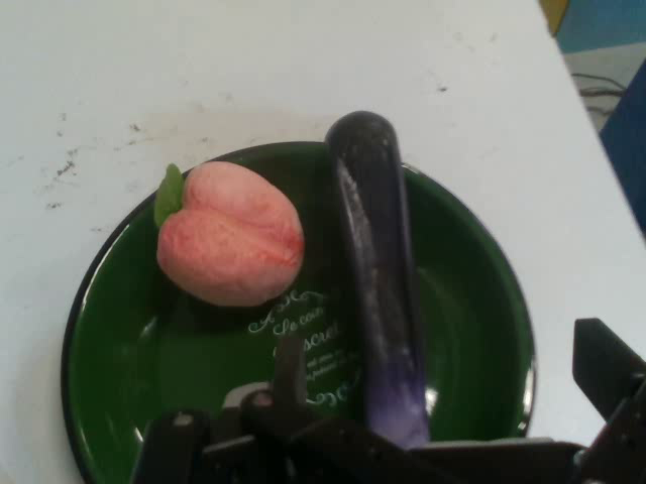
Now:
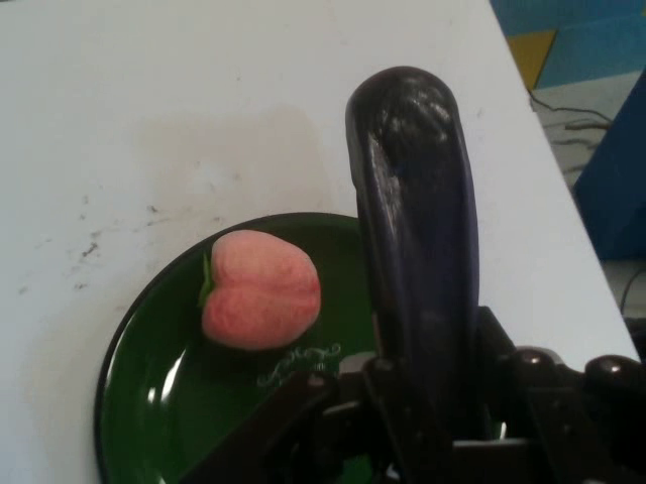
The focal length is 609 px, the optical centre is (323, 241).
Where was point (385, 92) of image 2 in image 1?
moved
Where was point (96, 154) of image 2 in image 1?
[76, 70]
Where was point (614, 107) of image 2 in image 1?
[628, 75]
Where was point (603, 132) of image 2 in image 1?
[617, 99]
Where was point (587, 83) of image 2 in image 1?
[603, 50]
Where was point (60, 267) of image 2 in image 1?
[32, 185]
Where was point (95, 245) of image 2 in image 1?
[71, 163]
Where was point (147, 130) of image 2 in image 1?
[133, 46]
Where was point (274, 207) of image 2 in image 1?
[267, 130]
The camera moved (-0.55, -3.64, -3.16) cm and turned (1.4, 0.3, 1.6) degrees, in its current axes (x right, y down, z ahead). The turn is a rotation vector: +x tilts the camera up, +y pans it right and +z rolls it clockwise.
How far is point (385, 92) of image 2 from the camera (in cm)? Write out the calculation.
In image 1: it moved, so can't triangulate
Depth by eye ≈ 18.0 cm
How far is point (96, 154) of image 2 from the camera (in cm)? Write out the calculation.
In image 1: (76, 70)
Lens distortion: small
With the camera's turn undone = (76, 70) rotated by (-1.4, -0.3, -1.6) degrees = (69, 93)
Parallax in y = 93 − 154 = -61 px
Pixels from centre = 93 − 241 = -148 px
Depth = (focal length × move down − pixels from centre × move ahead) / parallax = (609 × (-3.64) − (-148) × (-3.16)) / (-61) = (-2216.76 − 467.68) / (-61) = -2684.44 / (-61) = 44.0 cm
